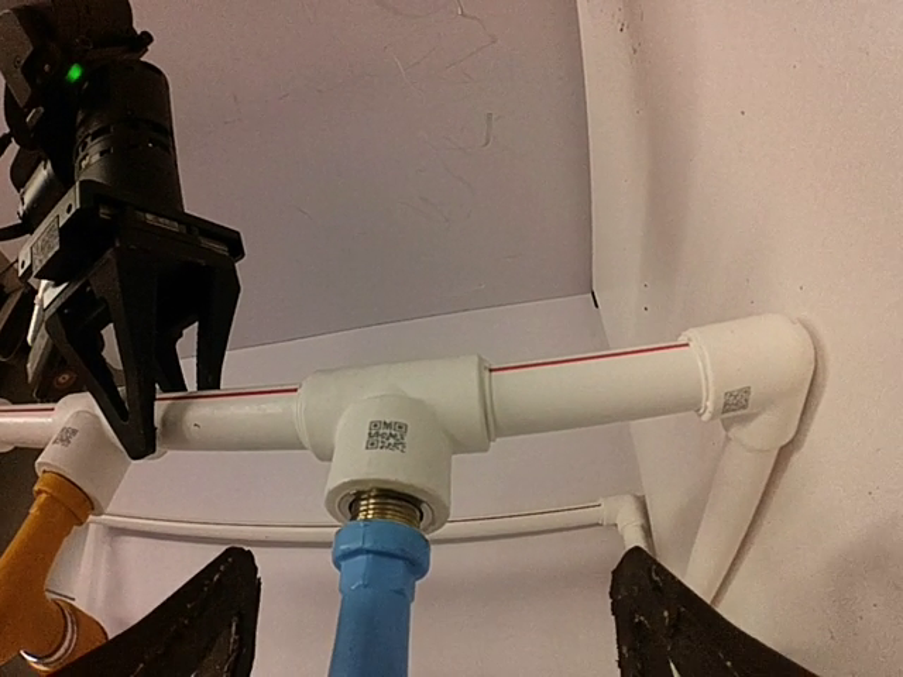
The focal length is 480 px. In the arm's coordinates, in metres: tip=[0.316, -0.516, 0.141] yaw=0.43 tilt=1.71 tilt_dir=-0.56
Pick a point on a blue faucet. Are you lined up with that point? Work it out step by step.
Blue faucet: at (374, 593)
Spot straight below the gripper: (441, 572)
Offset right in the image: about 0.015 m (as if seen from straight overhead; perspective puts the point's pixel left of the landing spot)
Offset up in the image: about 0.005 m (as if seen from straight overhead; perspective puts the point's pixel below the landing spot)
Image right, in the arm's axes = (cos(yaw), sin(yaw)) = (cos(0.43), sin(0.43)) = (0.909, 0.417)
Image up, in the arm's axes = (-sin(yaw), cos(yaw)) = (-0.417, 0.909)
Move = offset right * image right + offset up * image up = 0.015 * (0.909, 0.417) + 0.005 * (-0.417, 0.909) = (0.012, 0.011) m
New position = tip + move = (0.316, -0.516) + (0.012, 0.011) = (0.328, -0.505) m
Distance to move = sqrt(0.012^2 + 0.011^2) = 0.016 m
Lined up (within 0.02 m)? 0.016 < 0.02, so yes
